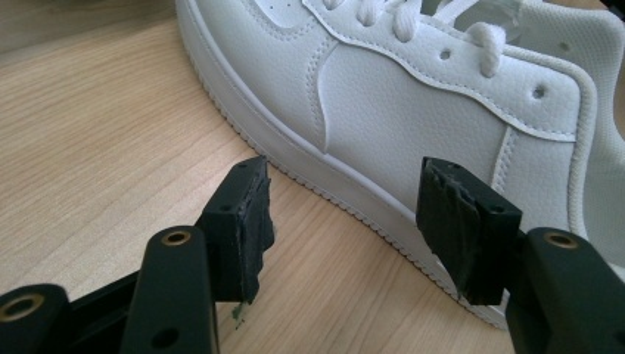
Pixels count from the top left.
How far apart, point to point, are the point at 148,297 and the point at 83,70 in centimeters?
14.8

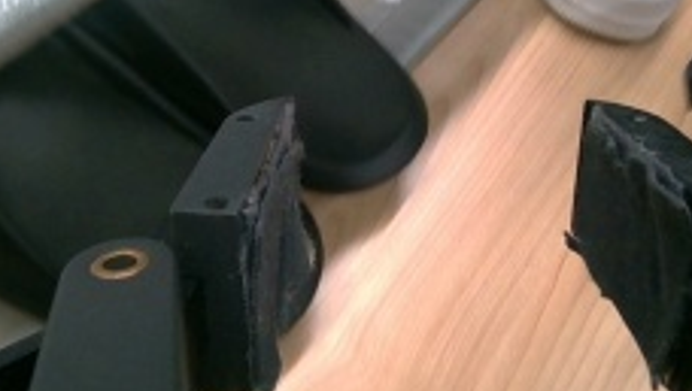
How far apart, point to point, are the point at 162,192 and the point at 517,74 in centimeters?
20.8

